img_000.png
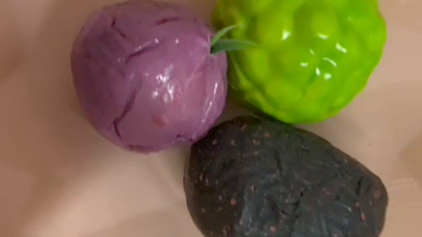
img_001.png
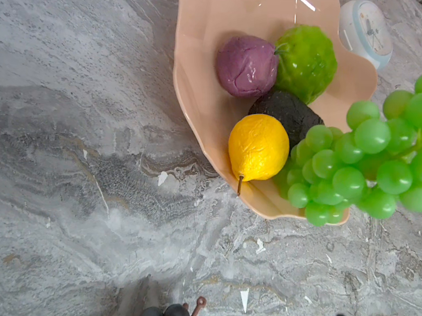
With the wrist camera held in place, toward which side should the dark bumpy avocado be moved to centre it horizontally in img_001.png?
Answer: Left.
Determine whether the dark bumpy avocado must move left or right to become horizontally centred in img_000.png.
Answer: Left.
